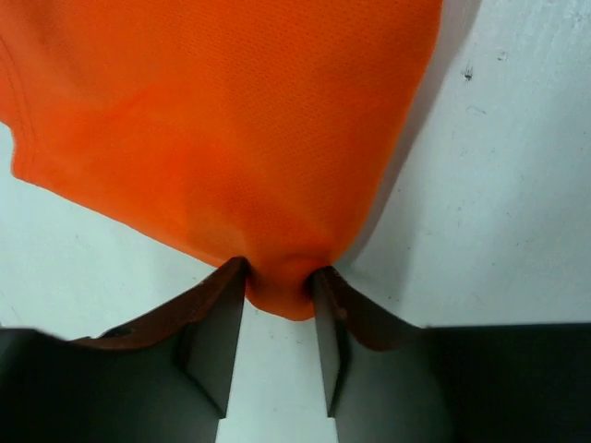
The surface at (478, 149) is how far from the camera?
About 0.104 m.
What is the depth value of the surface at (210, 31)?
Maybe 0.111 m.
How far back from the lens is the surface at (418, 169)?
0.115 m, roughly.
